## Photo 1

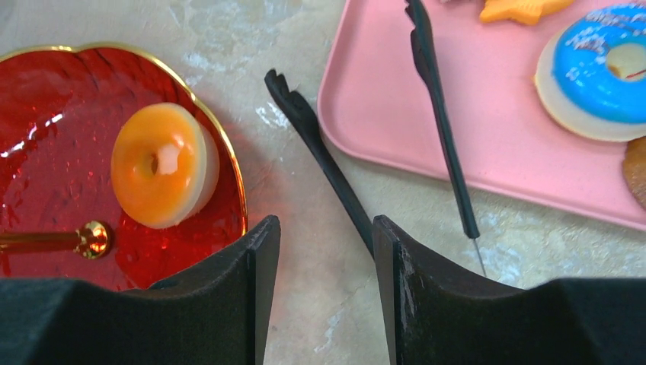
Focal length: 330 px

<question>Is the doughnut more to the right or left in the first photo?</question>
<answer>Left</answer>
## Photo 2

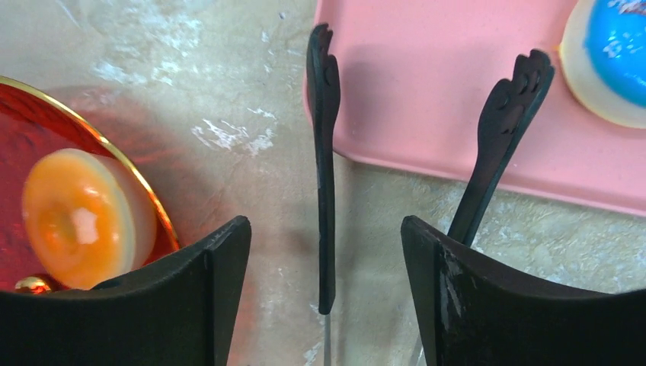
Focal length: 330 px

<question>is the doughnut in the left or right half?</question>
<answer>Left</answer>
